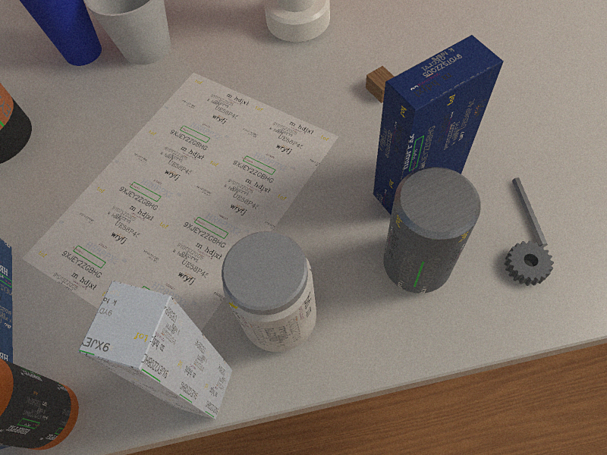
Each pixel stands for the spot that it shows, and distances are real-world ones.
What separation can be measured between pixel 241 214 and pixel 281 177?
0.205 ft

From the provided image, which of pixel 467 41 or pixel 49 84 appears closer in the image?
pixel 467 41

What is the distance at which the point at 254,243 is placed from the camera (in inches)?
15.49

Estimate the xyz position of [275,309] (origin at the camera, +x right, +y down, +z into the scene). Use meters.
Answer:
(-0.020, 0.059, 0.371)

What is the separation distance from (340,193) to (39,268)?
1.055ft

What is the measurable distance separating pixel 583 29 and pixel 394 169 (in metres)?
0.372

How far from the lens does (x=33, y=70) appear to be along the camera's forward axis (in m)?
0.661

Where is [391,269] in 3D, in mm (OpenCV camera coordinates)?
(82, 39, 475)

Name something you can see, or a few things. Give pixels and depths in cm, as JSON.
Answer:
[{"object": "can", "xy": [429, 227], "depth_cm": 38.3}, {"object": "box", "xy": [433, 114], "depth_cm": 40.0}, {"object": "jar", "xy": [270, 290], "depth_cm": 37.5}]

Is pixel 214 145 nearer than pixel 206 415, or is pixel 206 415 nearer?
pixel 206 415

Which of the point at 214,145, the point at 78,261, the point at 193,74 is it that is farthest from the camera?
the point at 193,74

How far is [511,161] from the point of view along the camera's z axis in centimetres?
55.1

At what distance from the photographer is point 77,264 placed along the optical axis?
20.64 inches

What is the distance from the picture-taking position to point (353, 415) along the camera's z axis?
126.6 cm

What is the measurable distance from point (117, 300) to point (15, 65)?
52.7 cm

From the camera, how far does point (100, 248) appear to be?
0.531 metres

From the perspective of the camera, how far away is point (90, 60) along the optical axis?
25.94 inches

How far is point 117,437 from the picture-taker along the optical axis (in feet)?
1.451
